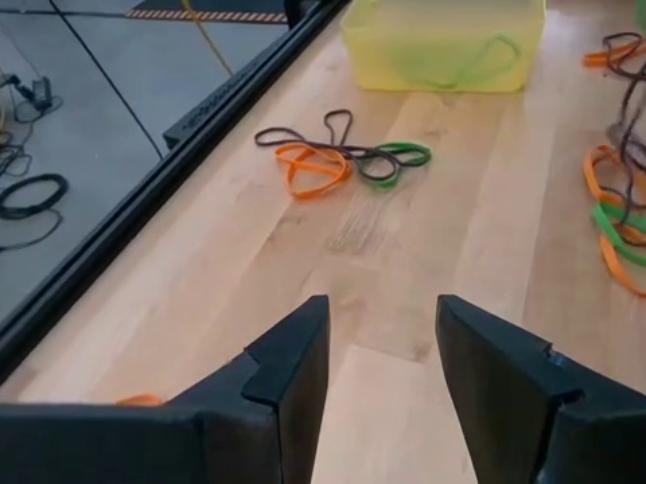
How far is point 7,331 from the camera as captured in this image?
30.4 centimetres

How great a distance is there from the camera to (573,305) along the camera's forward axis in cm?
25.7

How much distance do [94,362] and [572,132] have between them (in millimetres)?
408

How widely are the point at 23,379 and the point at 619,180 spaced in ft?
1.450

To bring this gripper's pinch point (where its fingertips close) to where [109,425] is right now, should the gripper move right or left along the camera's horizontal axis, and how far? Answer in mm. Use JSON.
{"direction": "left", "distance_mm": 33}

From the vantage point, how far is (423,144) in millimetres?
384

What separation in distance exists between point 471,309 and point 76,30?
390.5 cm

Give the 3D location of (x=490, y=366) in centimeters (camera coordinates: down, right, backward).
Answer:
(2.2, 2.9, -7.5)

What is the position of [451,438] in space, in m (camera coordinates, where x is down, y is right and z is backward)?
(0.103, 0.067, -0.222)

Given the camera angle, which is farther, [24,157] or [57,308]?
[24,157]

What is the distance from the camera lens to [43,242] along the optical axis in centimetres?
173.8

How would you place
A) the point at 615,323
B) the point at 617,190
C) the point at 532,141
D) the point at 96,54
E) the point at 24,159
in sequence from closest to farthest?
the point at 615,323
the point at 617,190
the point at 532,141
the point at 24,159
the point at 96,54

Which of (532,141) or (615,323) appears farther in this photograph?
(532,141)

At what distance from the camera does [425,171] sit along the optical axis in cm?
35.9

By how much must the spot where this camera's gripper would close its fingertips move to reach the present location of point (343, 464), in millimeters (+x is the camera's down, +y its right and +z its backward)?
(95, -4, -115)

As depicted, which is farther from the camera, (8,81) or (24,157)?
(8,81)

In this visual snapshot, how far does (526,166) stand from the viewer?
1.124 feet

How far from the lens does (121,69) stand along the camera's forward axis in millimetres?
2675

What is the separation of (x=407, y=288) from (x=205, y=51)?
8.941 feet

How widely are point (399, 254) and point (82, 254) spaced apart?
241 millimetres

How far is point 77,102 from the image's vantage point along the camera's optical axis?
248.5 cm

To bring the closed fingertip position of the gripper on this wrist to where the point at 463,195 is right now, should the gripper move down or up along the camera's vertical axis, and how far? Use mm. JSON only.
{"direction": "up", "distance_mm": 56}

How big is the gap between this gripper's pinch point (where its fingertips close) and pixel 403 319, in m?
0.170

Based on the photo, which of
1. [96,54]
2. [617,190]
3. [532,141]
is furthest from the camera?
[96,54]

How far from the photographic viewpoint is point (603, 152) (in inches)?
13.14

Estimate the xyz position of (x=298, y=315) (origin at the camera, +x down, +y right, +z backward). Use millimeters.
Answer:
(16, -5, -93)

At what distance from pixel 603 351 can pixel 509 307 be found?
0.055 meters
